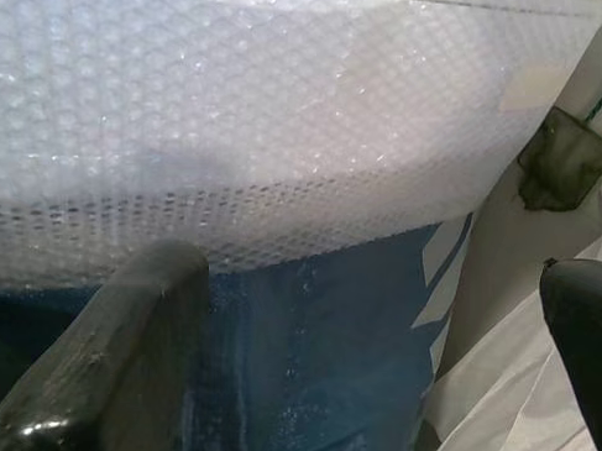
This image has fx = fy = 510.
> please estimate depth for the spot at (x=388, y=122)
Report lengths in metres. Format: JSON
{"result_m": 0.287}
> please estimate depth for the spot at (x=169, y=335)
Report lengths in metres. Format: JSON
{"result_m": 0.078}
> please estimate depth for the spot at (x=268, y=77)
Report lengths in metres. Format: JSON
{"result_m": 0.228}
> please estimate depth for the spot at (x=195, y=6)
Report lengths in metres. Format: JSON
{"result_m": 0.194}
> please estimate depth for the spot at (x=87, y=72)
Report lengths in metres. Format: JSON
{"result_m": 0.195}
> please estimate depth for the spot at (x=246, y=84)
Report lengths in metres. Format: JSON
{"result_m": 0.226}
